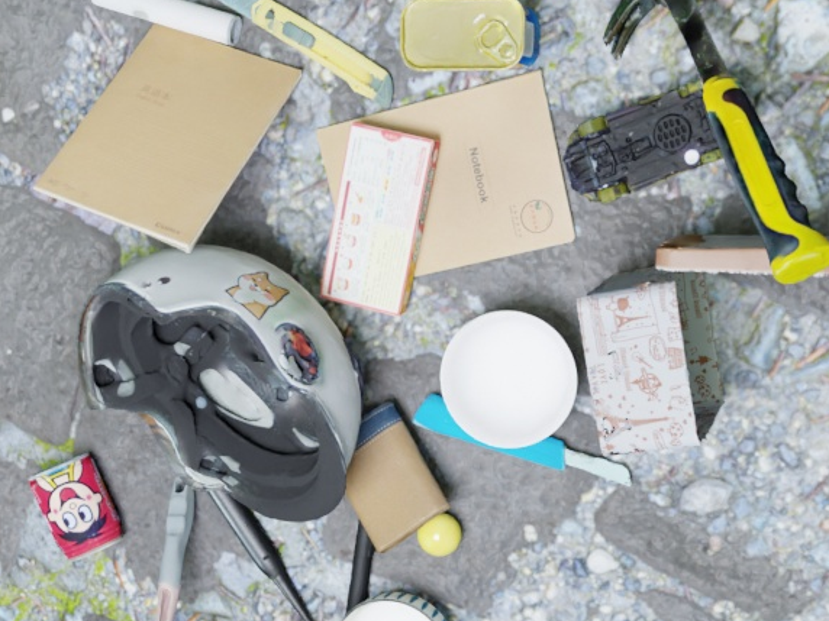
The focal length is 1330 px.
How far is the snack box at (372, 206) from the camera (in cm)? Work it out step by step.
Opposite edges: (396, 129), (361, 309)
Real span ≈ 16.1 cm
Apparent span = √((396 − 361)² + (309 − 129)²) = 183 px
Depth = focal length × real span ÷ apparent span = 1330 × 16.1 ÷ 183 = 117.0 cm
